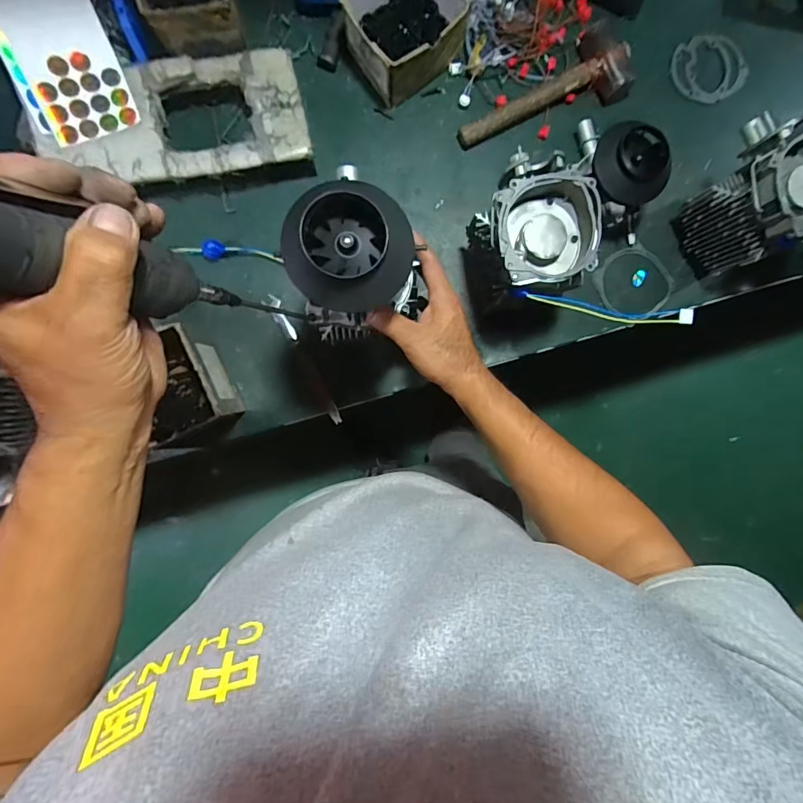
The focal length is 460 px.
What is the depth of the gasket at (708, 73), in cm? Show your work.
Edge pixels: (669, 69), (748, 69)
Actual span ~ 13.0 cm
Span in pixels = 748 - 669 = 79 px
Depth = focal length * actual span / span in pixels = 460 * 13.0 / 79 = 75.7 cm
